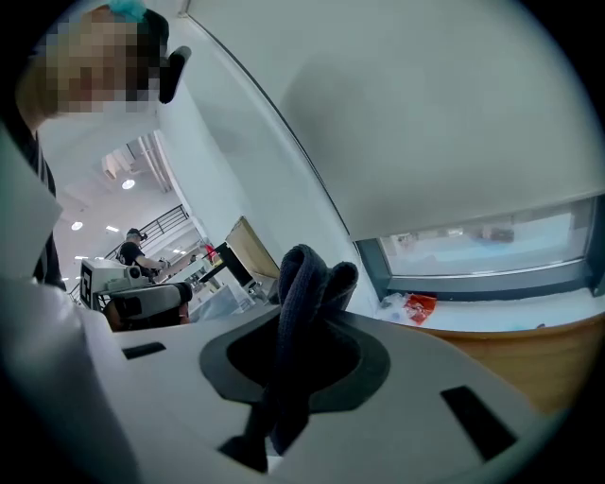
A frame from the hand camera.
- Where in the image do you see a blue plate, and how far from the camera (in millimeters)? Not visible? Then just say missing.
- missing
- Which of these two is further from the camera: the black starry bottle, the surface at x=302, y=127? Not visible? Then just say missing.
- missing
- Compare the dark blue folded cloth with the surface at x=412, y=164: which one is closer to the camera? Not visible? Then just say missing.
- the dark blue folded cloth
